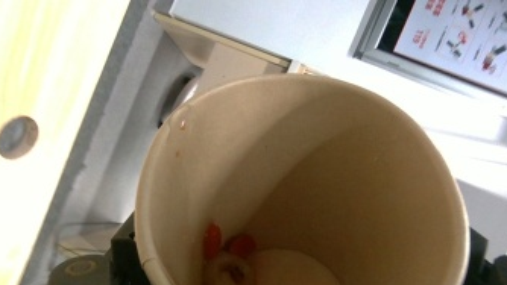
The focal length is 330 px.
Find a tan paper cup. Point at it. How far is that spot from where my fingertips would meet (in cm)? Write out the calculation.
Where the fingertips would meet: pixel (280, 201), depth ≈ 11.2 cm
Tan paper cup: pixel (292, 159), depth ≈ 13.3 cm
Forward = object depth - fingertip depth = 13.3 - 11.2 = 2.1 cm
Right of the fingertips ≈ 0.6 cm
Down from the fingertips ≈ -1.5 cm
Distance = sqrt(forward^2 + right^2 + down^2) = sqrt(2.1^2 + 0.6^2 + (-1.5)^2) = 2.6 cm
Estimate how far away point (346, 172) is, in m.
0.122
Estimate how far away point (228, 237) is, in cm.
15.7
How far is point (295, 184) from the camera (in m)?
0.145
